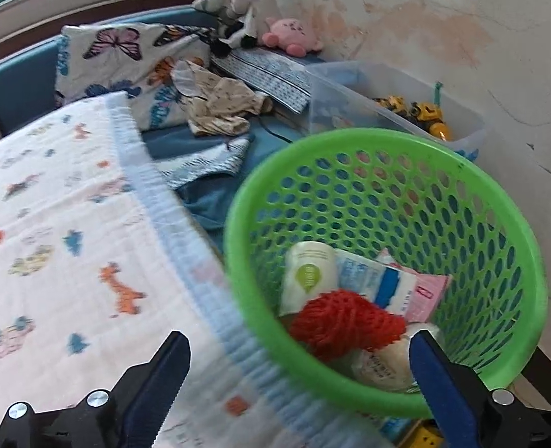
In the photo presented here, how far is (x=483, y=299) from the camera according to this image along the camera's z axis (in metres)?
0.26

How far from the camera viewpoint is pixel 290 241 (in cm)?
33.9

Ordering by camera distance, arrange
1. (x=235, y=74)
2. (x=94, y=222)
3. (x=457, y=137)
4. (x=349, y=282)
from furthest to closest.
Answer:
(x=235, y=74) > (x=457, y=137) > (x=349, y=282) > (x=94, y=222)

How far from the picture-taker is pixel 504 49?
21.05 inches

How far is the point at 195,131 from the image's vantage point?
35.93 inches

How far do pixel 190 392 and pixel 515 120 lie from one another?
2.856ft

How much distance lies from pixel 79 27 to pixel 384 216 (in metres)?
1.17

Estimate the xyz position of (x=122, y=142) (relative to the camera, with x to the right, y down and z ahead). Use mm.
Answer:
(-185, -100, 337)

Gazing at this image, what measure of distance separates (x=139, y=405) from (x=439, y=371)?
0.291 ft

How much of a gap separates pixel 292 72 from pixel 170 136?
1.397 ft

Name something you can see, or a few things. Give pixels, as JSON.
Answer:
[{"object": "red foam net", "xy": [343, 319]}, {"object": "cartoon-print blanket", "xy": [18, 260]}]

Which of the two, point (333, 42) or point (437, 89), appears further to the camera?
point (333, 42)

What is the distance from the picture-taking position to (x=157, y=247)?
23.3 cm

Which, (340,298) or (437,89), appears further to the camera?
(437,89)

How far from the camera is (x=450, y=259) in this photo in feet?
1.07

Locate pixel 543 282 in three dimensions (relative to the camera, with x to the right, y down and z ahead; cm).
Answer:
(22.2, 4.3, 18.6)

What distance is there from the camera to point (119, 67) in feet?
2.92

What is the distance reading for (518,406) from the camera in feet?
0.17
